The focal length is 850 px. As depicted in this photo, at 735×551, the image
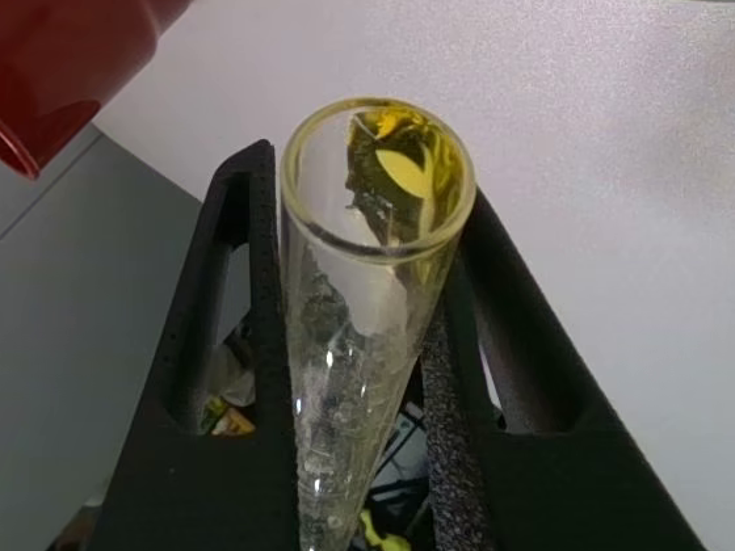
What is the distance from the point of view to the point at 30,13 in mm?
252

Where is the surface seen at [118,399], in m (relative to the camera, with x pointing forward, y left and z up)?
(0.864, 0.257, -0.128)

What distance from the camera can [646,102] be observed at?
7.82 inches

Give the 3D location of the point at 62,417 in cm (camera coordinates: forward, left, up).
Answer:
(79.0, 29.0, -13.5)

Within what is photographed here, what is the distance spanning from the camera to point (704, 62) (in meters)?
0.177

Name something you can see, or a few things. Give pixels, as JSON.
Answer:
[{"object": "slender clear glass test tube", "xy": [368, 315]}]

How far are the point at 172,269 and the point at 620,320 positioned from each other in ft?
1.948

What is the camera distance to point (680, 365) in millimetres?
293

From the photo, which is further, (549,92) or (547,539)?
(549,92)

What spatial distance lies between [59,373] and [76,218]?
6.75 inches

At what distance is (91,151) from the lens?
2.060 ft

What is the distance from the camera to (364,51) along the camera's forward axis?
0.262 m

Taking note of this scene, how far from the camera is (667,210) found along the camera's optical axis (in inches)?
8.95

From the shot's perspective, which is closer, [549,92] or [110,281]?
[549,92]

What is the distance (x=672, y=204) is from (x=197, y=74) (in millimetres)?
229

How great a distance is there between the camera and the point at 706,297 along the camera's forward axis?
0.250 metres

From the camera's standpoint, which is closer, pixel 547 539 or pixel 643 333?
pixel 547 539
